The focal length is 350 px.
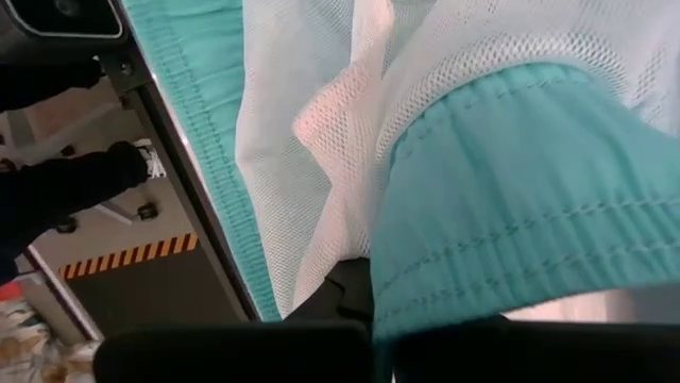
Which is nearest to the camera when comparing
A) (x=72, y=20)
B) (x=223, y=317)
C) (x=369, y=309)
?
(x=369, y=309)

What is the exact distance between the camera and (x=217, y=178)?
16.5 centimetres

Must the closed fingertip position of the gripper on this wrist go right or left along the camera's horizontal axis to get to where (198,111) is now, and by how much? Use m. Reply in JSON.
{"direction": "left", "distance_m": 0.077}

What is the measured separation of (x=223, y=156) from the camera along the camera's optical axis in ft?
0.537

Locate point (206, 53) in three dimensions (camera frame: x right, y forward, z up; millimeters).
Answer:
(-62, 158, 64)

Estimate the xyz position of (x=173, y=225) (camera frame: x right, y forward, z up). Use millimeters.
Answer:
(-634, 1296, -119)

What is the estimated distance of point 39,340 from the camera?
1.768 m

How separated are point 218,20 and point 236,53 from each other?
1.6cm

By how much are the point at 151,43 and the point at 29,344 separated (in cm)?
234.7

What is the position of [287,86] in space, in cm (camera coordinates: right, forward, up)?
(-2.3, 14.6, 4.5)

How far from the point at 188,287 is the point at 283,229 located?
1443mm

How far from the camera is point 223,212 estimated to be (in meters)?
0.167

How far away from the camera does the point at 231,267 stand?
205 mm

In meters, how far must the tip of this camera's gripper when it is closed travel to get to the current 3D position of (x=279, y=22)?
0.103

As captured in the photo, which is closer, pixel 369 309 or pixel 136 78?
pixel 369 309

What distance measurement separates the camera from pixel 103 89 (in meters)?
1.008

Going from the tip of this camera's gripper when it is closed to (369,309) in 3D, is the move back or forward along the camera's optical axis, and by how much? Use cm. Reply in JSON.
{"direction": "back", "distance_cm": 4.6}

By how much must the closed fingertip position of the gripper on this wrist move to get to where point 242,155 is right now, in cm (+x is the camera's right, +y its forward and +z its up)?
(-5.4, 4.2, 3.5)

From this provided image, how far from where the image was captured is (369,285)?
72 mm

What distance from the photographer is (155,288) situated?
144.7 centimetres

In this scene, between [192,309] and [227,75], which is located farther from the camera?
[192,309]

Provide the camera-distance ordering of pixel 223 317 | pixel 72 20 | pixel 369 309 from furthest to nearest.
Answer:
pixel 223 317 > pixel 72 20 > pixel 369 309

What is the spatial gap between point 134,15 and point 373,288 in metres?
0.158

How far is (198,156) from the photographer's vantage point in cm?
16.2

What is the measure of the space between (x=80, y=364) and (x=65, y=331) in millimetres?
197

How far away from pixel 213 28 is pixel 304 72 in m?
0.051

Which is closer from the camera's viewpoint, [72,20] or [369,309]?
[369,309]
